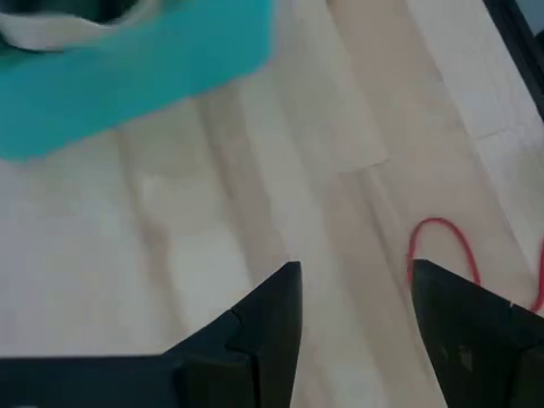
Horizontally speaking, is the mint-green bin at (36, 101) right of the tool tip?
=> no
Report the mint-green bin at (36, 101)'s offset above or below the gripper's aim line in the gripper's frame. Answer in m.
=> up: 0.045
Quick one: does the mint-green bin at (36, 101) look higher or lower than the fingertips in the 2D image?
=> higher
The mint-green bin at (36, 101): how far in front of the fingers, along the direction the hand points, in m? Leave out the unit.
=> 0.070
